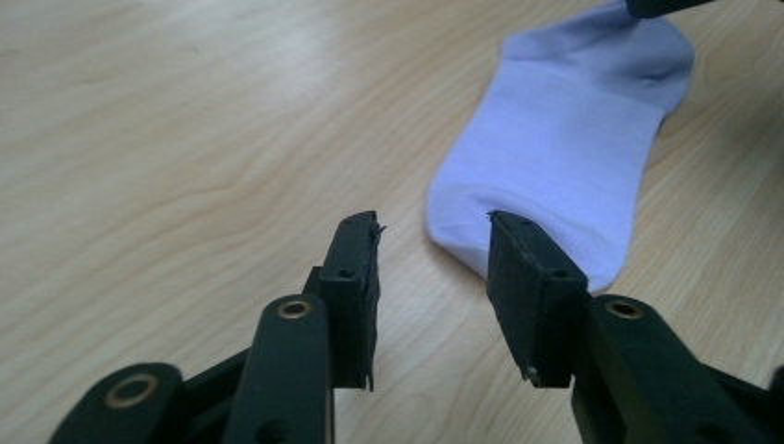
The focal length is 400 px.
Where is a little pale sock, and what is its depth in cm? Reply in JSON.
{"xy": [546, 160], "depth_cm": 18.2}
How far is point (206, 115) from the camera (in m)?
0.20
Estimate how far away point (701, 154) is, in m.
0.19
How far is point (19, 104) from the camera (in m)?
0.20
